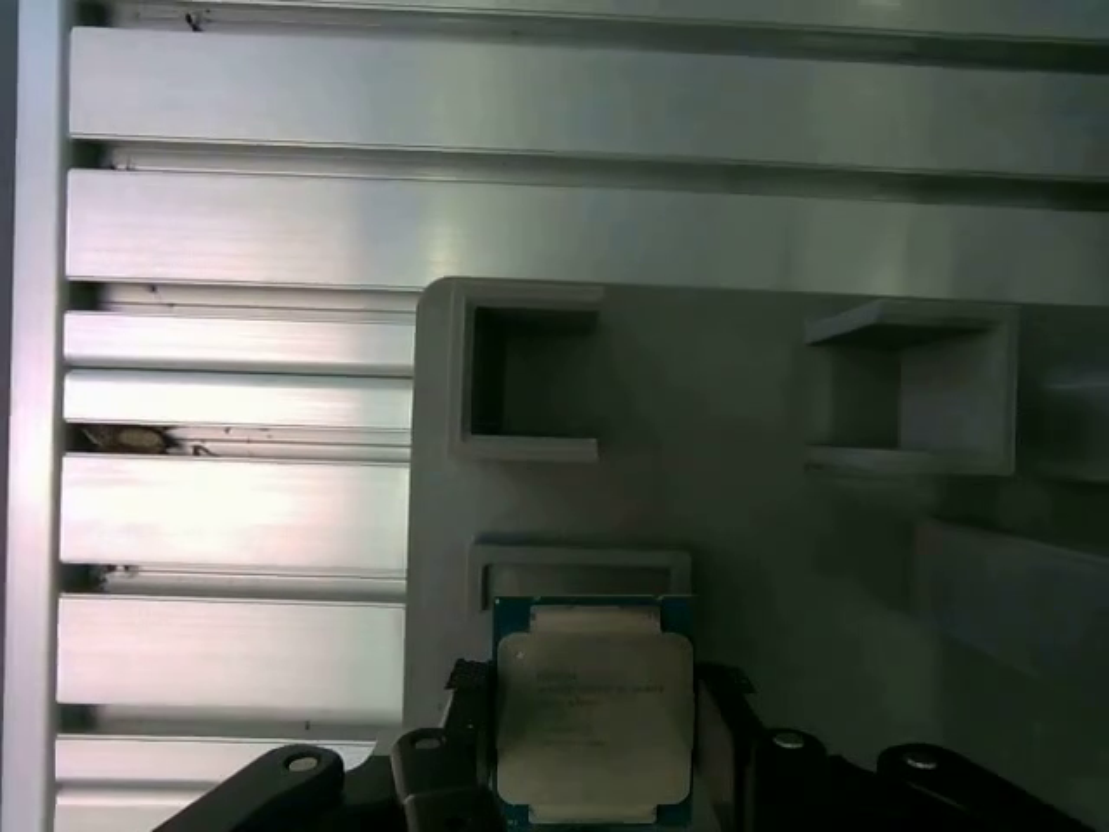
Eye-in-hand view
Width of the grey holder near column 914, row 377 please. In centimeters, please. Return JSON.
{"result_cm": 4.9}
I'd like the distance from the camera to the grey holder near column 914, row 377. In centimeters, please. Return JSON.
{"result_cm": 18.2}
